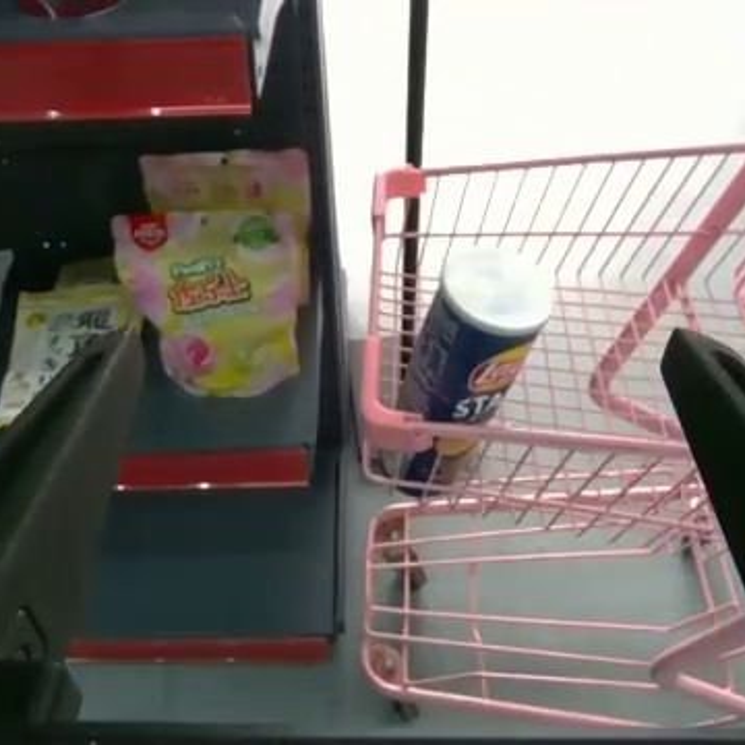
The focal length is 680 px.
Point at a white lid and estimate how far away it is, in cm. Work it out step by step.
Position in the image: (499, 290)
Edges: (441, 291), (553, 291)
Size in pixels = 553 - 441 = 112 px
Real size ≈ 6.7 cm
Depth = focal length · real size / size in pixels = 680 · 6.7 / 112 = 40.7 cm
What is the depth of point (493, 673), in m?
1.00
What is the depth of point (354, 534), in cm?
116.5
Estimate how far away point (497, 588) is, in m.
1.12
